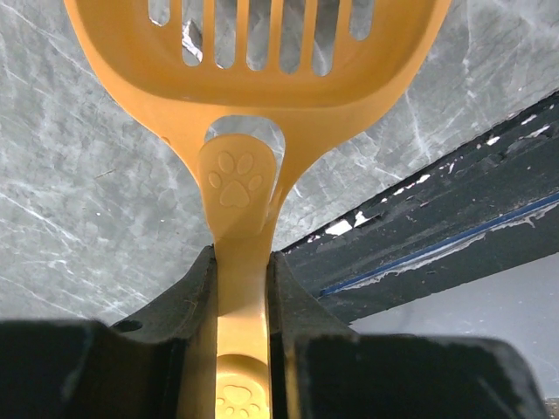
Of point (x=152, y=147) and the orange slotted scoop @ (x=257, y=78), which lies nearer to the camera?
the orange slotted scoop @ (x=257, y=78)

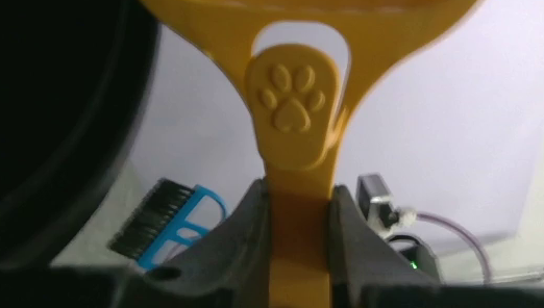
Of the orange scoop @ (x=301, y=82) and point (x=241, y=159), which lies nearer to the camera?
the orange scoop @ (x=301, y=82)

